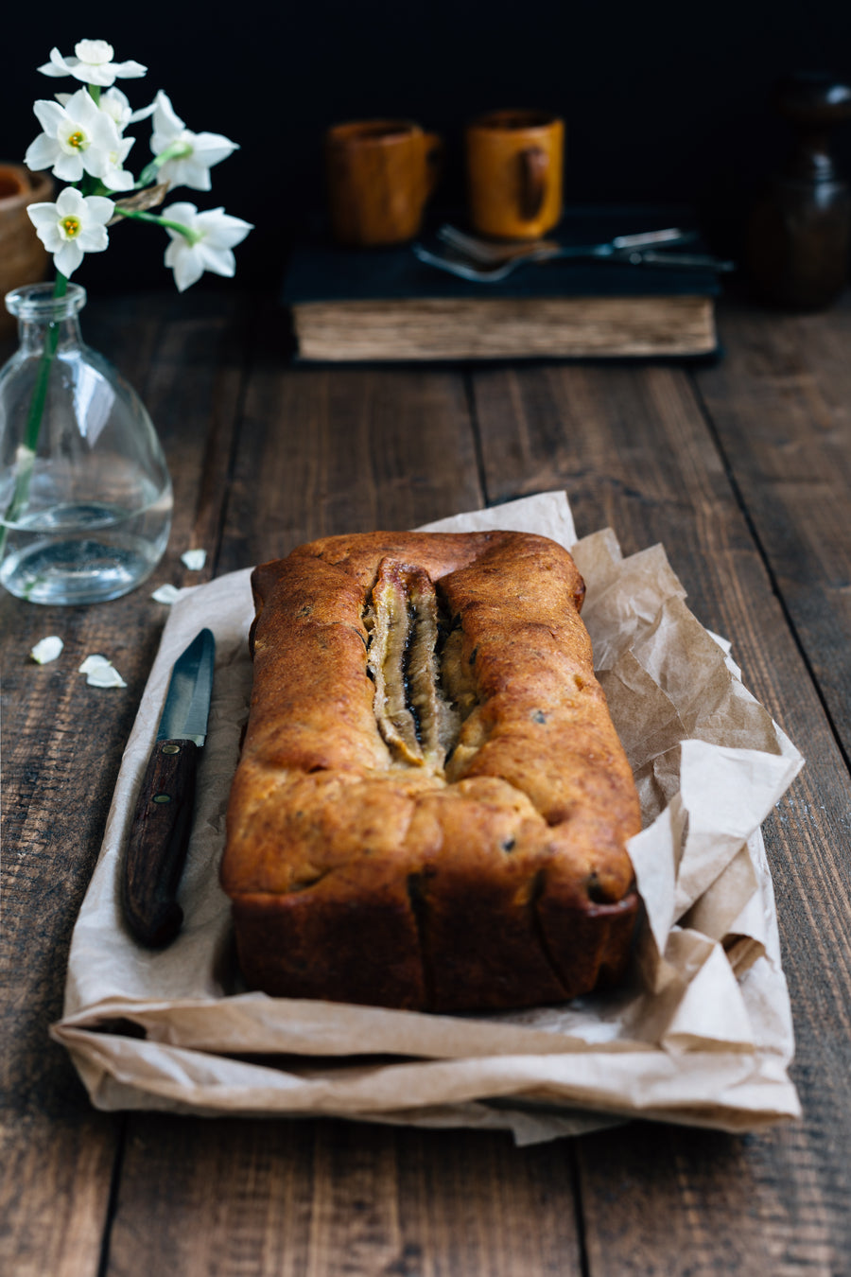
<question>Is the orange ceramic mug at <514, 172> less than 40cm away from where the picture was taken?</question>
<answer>no</answer>
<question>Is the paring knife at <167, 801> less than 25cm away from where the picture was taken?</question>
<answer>no</answer>
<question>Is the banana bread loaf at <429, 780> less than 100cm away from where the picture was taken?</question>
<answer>yes</answer>
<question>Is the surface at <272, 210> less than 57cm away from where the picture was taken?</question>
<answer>no</answer>
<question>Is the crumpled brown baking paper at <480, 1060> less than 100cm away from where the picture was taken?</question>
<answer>yes</answer>
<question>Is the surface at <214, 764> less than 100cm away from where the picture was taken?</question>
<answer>yes</answer>
